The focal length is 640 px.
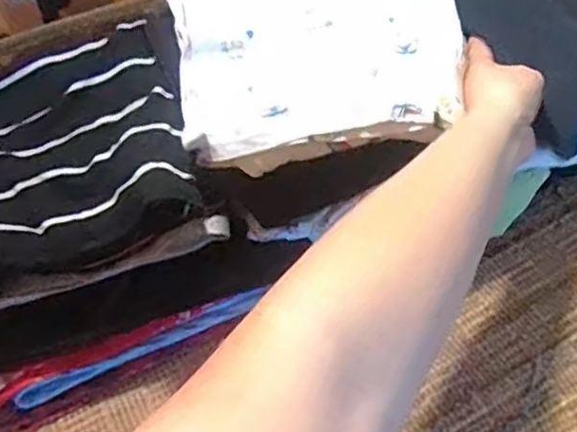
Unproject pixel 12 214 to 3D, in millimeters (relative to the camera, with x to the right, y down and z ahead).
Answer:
(-178, -3, 447)

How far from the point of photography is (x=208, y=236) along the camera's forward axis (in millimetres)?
474

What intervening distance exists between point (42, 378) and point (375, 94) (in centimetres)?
29.9

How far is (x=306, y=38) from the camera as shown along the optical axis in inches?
18.25

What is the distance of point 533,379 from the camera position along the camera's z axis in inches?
18.39

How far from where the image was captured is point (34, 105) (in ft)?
1.63

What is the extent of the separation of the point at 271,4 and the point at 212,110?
0.10 metres

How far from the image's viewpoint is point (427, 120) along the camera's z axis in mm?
428

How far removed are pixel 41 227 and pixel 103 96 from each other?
108mm

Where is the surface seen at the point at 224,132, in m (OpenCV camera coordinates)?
(-0.040, -0.056, 0.423)

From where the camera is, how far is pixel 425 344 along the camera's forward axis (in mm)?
299

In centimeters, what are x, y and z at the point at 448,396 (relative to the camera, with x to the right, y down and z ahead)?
(11.7, 12.9, 46.7)

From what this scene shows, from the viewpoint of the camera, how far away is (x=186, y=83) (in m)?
0.46

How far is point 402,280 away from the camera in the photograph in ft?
0.97

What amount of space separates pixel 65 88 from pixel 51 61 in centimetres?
3.1

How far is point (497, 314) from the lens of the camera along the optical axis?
497mm
